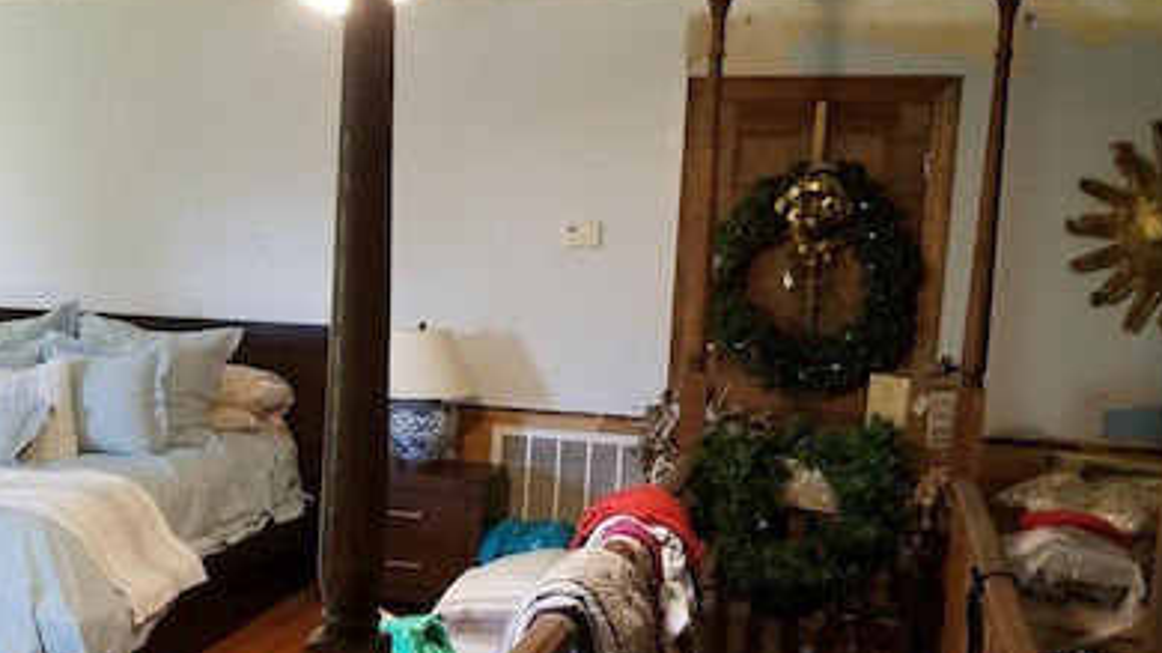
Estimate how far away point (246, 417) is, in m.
5.680
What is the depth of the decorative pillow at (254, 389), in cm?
575.8
